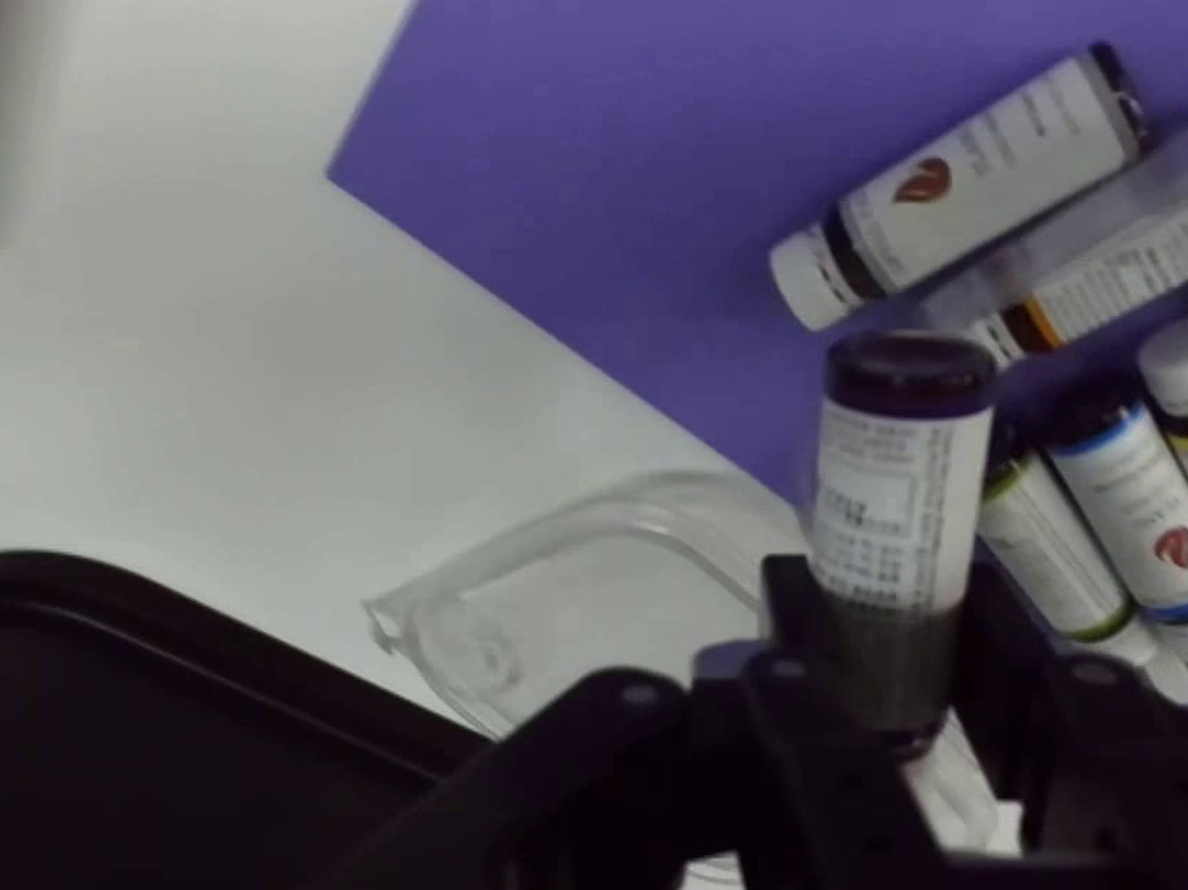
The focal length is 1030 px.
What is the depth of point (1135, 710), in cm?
12.0
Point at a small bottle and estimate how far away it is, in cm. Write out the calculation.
Position in the image: (903, 495)
Edge pixels: (808, 528), (974, 549)
Size in the image = √((974 - 808)² + (549 - 528)²) = 167 px
Actual size ≈ 2.5 cm
Distance from the camera = focal length · actual size / size in the image = 1030 · 2.5 / 167 = 15.4 cm
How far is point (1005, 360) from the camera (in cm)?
23.2
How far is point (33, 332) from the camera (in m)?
0.289
